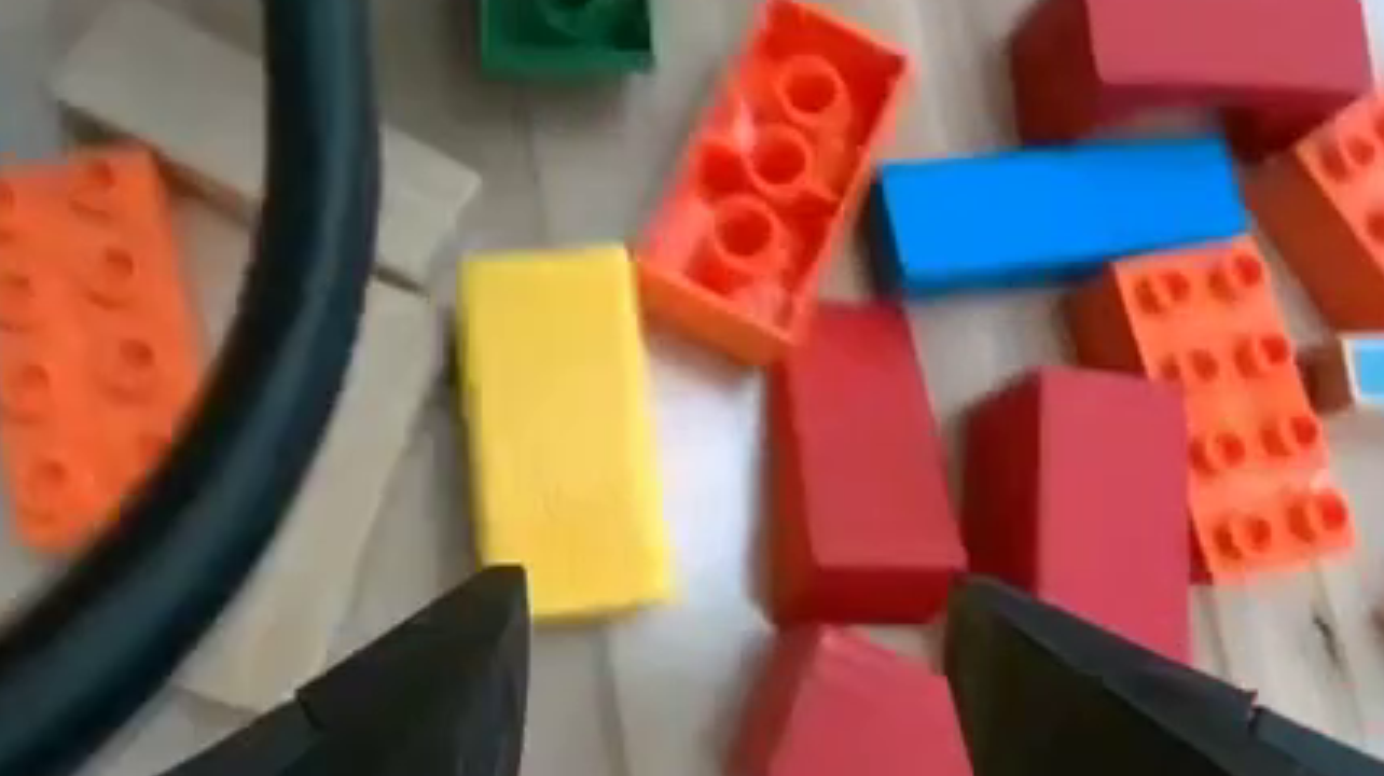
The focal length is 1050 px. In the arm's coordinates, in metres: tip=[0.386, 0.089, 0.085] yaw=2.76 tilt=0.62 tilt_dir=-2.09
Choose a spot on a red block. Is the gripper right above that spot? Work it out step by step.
Red block: at (871, 557)
Where the gripper would land: (664, 656)
Error right in the picture ~ 0.032 m
Error up in the picture ~ 0.016 m
Picture right, in the arm's axes = (cos(yaw), sin(yaw)) = (cos(2.76), sin(2.76)) = (-0.928, 0.372)
Picture up, in the arm's axes = (-sin(yaw), cos(yaw)) = (-0.372, -0.928)
Move = error right * picture right + error up * picture up = 0.032 * (-0.928, 0.372) + 0.016 * (-0.372, -0.928) = (-0.036, -0.003) m
New position = tip + move = (0.386, 0.089) + (-0.036, -0.003) = (0.350, 0.086) m
Length of the move = sqrt((-0.036)**2 + (-0.003)**2) = 0.036 m
Lined up (within 0.02 m)? 0.036 >= 0.02, so no
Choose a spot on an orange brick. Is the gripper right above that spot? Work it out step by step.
Orange brick: at (88, 328)
Where the gripper would land: (664, 656)
Error right in the picture ~ -0.098 m
Error up in the picture ~ 0.051 m
Picture right, in the arm's axes = (cos(yaw), sin(yaw)) = (cos(2.76), sin(2.76)) = (-0.928, 0.372)
Picture up, in the arm's axes = (-sin(yaw), cos(yaw)) = (-0.372, -0.928)
Move = error right * picture right + error up * picture up = -0.098 * (-0.928, 0.372) + 0.051 * (-0.372, -0.928) = (0.072, -0.084) m
New position = tip + move = (0.386, 0.089) + (0.072, -0.084) = (0.458, 0.005) m
Length of the move = sqrt(0.072**2 + (-0.084)**2) = 0.111 m
Lined up (within 0.02 m)? 0.111 >= 0.02, so no
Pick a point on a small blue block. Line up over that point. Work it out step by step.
Small blue block: at (1020, 218)
Where the gripper would land: (664, 656)
Error right in the picture ~ 0.068 m
Error up in the picture ~ 0.084 m
Picture right, in the arm's axes = (cos(yaw), sin(yaw)) = (cos(2.76), sin(2.76)) = (-0.928, 0.372)
Picture up, in the arm's axes = (-sin(yaw), cos(yaw)) = (-0.372, -0.928)
Move = error right * picture right + error up * picture up = 0.068 * (-0.928, 0.372) + 0.084 * (-0.372, -0.928) = (-0.094, -0.053) m
New position = tip + move = (0.386, 0.089) + (-0.094, -0.053) = (0.292, 0.036) m
Length of the move = sqrt((-0.094)**2 + (-0.053)**2) = 0.108 m
Lined up before the move (within 0.02 m)? 0.108 >= 0.02, so no
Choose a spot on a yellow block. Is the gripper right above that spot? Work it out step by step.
Yellow block: at (567, 506)
Where the gripper would land: (664, 656)
Error right in the picture ~ -0.020 m
Error up in the picture ~ 0.022 m
Picture right, in the arm's axes = (cos(yaw), sin(yaw)) = (cos(2.76), sin(2.76)) = (-0.928, 0.372)
Picture up, in the arm's axes = (-sin(yaw), cos(yaw)) = (-0.372, -0.928)
Move = error right * picture right + error up * picture up = -0.020 * (-0.928, 0.372) + 0.022 * (-0.372, -0.928) = (0.010, -0.028) m
New position = tip + move = (0.386, 0.089) + (0.010, -0.028) = (0.396, 0.061) m
Length of the move = sqrt(0.010**2 + (-0.028)**2) = 0.030 m
Lined up (within 0.02 m)? 0.030 >= 0.02, so no
